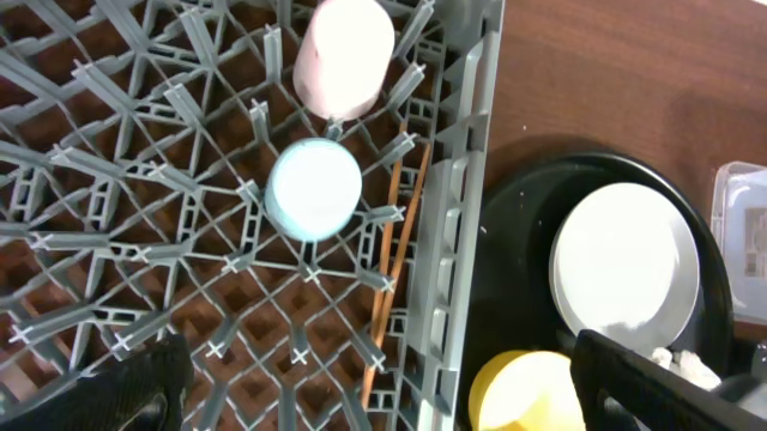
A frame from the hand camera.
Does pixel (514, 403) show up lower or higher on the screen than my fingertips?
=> lower
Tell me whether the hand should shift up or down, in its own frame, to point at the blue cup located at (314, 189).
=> down
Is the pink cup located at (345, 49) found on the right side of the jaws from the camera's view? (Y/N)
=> N
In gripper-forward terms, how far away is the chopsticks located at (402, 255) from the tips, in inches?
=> approx. 8.9 in
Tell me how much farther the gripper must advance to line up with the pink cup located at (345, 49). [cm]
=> approx. 20.9 cm
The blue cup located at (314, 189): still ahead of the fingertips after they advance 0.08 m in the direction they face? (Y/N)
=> Y
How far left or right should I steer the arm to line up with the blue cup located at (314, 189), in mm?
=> left by 44 mm
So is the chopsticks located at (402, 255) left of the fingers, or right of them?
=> right
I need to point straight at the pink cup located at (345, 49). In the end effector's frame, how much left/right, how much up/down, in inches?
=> left by 1.0 in; up by 2.3 in
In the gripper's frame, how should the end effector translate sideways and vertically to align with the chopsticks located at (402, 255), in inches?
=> right by 0.6 in; down by 4.4 in
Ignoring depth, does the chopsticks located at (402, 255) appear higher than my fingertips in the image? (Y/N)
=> Y
